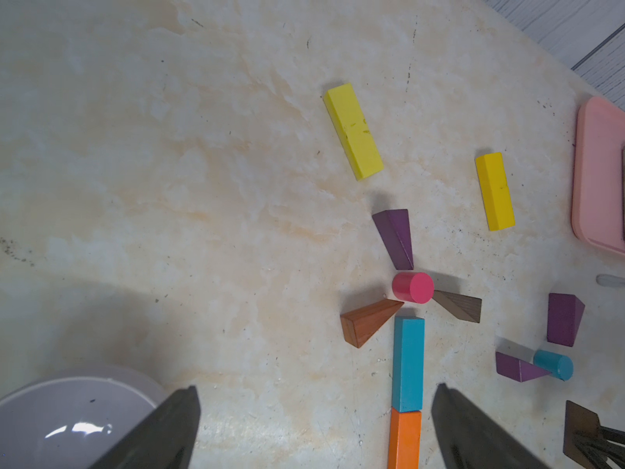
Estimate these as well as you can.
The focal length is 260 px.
[INFO] the orange bar at pixel (405, 422) side-to-side offset relative to the gripper (mm; count right as positive): 100
[INFO] the yellow bar at pixel (340, 98) forward offset from the jaw tips along the gripper's axis (mm): 239
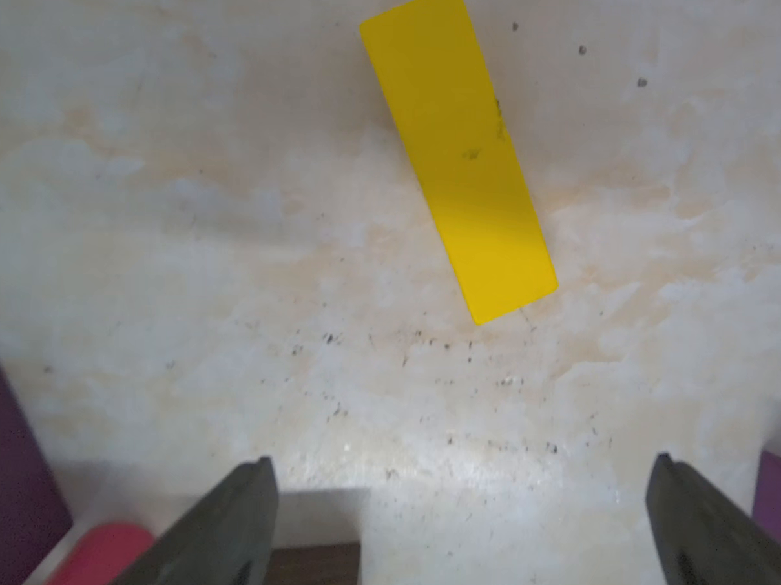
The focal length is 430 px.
[INFO] the yellow bar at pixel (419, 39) side-to-side offset relative to the gripper (mm; positive means right): -8
[INFO] the yellow bar forward offset from the jaw tips along the gripper's axis (mm): 62
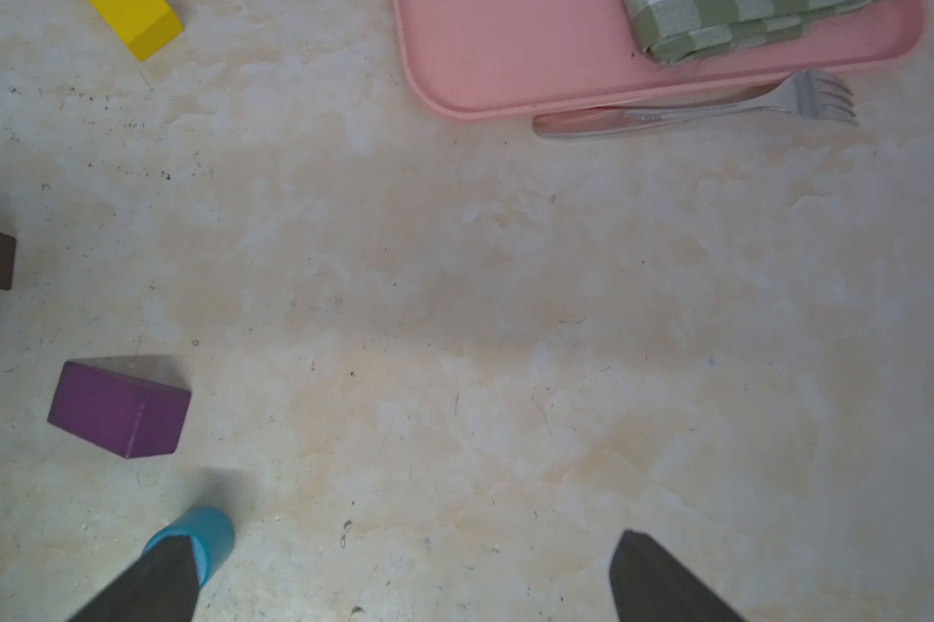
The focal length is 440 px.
[INFO] the blue cylinder side-to-side offset relative to the gripper (mm; use signs: + is right): -93
[INFO] the blue cylinder forward offset from the jaw tips along the gripper's axis (mm): 71
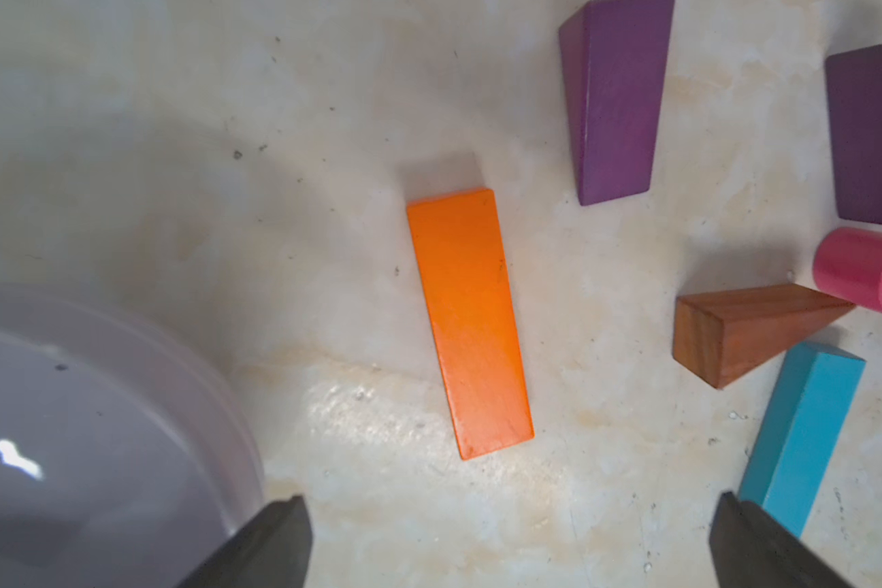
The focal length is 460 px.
[INFO] the teal bar at pixel (819, 378) side-to-side offset relative to the gripper (mm; count right as positive): 139
[INFO] the teal bar at pixel (819, 378) forward offset from the jaw tips along the gripper's axis (mm): 92
